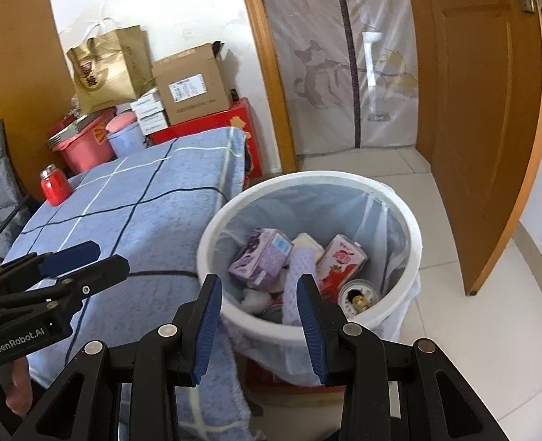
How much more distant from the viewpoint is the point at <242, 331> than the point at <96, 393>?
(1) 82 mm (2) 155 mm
2
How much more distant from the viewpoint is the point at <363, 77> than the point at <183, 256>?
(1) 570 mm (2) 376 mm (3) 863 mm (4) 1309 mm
3
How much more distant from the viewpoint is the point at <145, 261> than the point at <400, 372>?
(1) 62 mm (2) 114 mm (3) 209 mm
3
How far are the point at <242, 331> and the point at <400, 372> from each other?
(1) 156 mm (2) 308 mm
1
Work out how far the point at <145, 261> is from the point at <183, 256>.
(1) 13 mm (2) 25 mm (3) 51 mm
3
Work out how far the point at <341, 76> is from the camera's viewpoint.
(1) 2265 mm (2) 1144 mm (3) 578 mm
2
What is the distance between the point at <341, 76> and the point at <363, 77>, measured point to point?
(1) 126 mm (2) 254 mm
1
